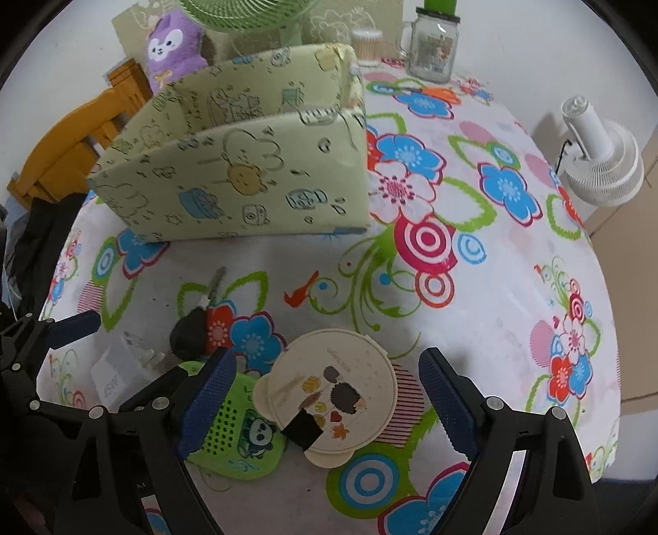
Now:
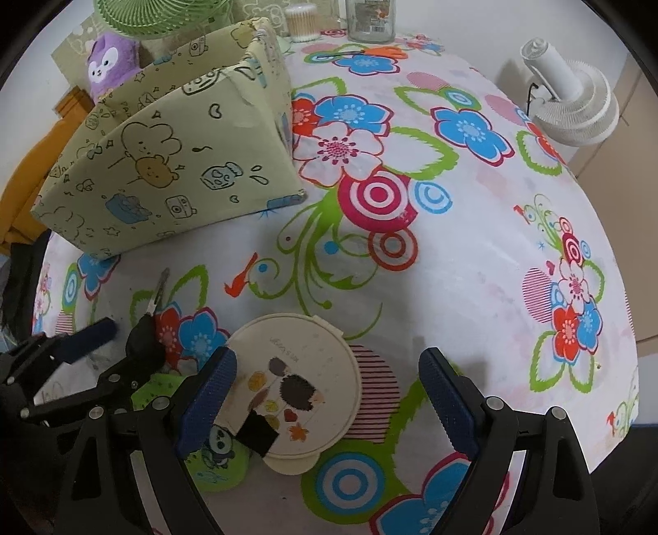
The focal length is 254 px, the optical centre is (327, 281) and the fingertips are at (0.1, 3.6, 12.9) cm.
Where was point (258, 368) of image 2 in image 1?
[313, 373]
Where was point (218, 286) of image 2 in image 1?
[279, 294]
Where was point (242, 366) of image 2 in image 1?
[298, 370]
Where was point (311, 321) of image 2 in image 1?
[364, 339]
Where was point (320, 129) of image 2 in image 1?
[381, 166]
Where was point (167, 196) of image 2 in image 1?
[247, 203]
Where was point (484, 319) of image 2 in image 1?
[497, 358]
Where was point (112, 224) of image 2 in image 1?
[177, 213]
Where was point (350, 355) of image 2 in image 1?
[391, 372]
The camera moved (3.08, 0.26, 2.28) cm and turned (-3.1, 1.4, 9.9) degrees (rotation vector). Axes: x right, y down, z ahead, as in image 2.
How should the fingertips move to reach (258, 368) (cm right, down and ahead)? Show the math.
Match in image 1: (313, 373)
Lens distortion: too large to triangulate
Depth ≈ 11.5 cm
Right of the camera ≈ -3.4 cm
Down from the camera ≈ 4.2 cm
Offset = (right, down, depth) - fingertips = (-3.4, 4.2, 11.5) - (0.1, 3.6, 12.9) = (-3.5, 0.6, -1.4) cm
Between the fingers? maybe
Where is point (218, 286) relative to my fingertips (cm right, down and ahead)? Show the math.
Match in image 1: (279, 294)
Lens distortion: too large to triangulate
Depth ≈ 14.6 cm
Right of the camera ≈ -6.6 cm
Down from the camera ≈ 0.3 cm
Offset = (right, down, depth) - fingertips = (-6.6, 0.3, 14.6) - (0.1, 3.6, 12.9) = (-6.7, -3.3, 1.7) cm
Between the fingers? no
